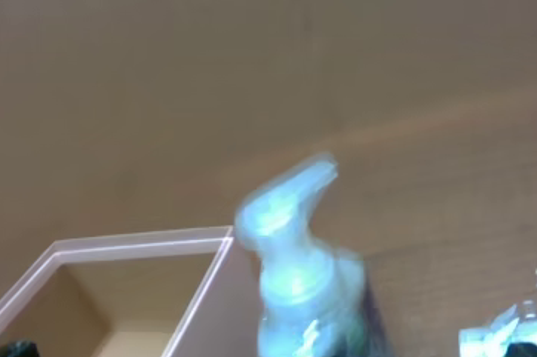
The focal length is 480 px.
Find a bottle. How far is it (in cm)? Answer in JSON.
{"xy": [325, 353], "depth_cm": 23.2}
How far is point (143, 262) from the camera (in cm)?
39.9
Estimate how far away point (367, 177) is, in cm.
52.2
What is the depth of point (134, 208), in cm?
68.1
